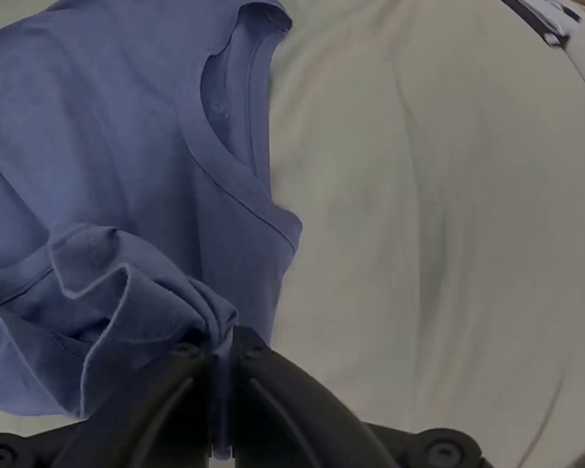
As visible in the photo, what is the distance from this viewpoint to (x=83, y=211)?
0.19m

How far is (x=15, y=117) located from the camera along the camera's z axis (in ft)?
0.63

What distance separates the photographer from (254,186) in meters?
0.19

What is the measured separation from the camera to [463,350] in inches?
6.46

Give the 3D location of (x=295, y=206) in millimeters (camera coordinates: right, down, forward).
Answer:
(2, -16, 186)

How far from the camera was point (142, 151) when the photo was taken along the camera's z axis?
0.663ft

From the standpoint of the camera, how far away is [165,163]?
0.661 feet

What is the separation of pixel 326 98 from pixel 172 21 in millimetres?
167

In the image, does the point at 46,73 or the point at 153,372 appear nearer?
the point at 153,372

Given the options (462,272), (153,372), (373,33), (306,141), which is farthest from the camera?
(373,33)

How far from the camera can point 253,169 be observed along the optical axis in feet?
0.63

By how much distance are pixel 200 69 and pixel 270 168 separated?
0.10 m

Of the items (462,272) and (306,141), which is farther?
(306,141)

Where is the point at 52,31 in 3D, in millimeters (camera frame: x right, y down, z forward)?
(-249, -221, 213)

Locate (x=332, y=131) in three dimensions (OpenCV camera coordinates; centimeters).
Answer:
(2.9, -6.9, 20.4)

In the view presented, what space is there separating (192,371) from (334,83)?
0.702ft

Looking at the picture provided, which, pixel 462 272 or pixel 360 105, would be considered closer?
pixel 462 272

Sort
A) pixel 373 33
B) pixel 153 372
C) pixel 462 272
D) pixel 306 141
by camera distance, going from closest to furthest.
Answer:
1. pixel 153 372
2. pixel 462 272
3. pixel 306 141
4. pixel 373 33

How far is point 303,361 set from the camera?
16.0 centimetres

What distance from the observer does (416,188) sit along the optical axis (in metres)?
0.19

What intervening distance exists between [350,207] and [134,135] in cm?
16.4

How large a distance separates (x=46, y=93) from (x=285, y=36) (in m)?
0.23

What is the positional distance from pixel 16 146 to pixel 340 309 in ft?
0.95
